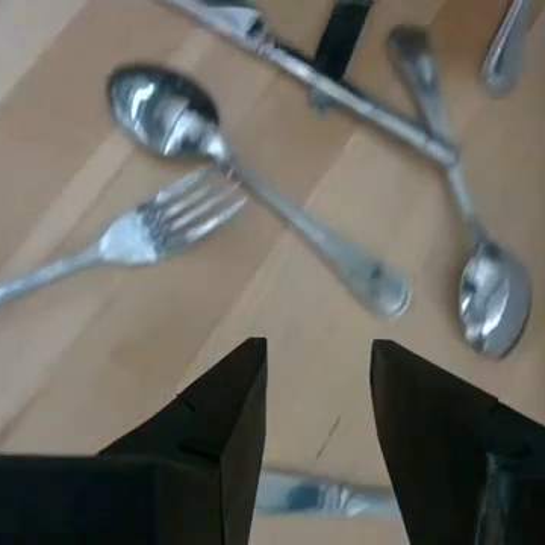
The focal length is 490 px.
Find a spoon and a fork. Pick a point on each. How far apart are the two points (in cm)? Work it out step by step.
Spoon: pixel (162, 108), depth ≈ 23.1 cm
Fork: pixel (173, 220), depth ≈ 23.0 cm
Offset across the image ≈ 5.3 cm
Depth offset = 23.1 − 23.0 = 0.1 cm
Total distance = √(offset across the image² + depth offset²) = √(5.3² + 0.1²) = 5.3 cm
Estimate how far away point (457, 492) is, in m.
0.066
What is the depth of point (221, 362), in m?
0.091
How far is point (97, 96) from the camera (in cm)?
23.1
